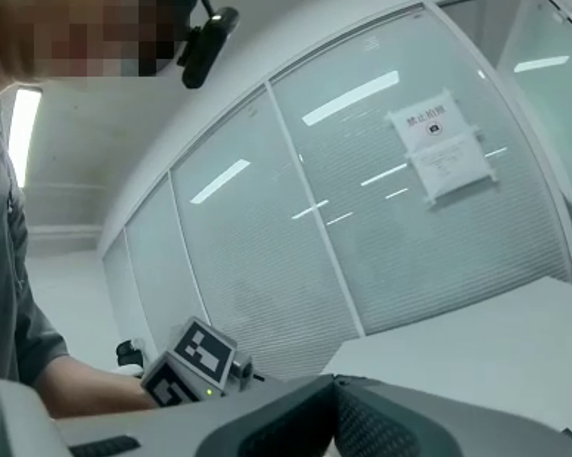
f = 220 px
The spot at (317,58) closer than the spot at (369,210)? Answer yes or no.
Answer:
no
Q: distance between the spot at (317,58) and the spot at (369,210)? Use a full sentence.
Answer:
The distance of the spot at (317,58) from the spot at (369,210) is about 1.00 m.
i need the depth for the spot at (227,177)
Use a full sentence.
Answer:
The spot at (227,177) is at a depth of 1.50 m.
